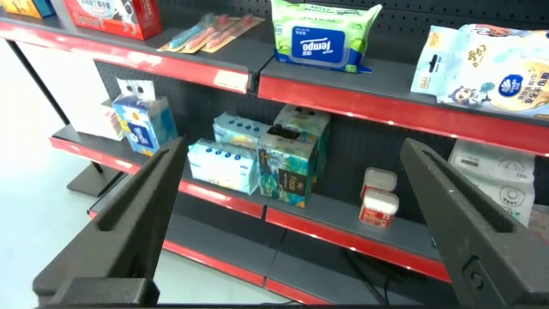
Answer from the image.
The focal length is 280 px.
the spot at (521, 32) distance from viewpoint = 37.4cm.
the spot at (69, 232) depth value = 120.0cm.
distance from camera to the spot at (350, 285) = 97.1cm.
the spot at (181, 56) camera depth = 55.6cm.
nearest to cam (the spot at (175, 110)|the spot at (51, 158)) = The spot at (175, 110).
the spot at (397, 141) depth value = 79.9cm.
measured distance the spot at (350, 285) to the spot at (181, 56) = 88.7cm.
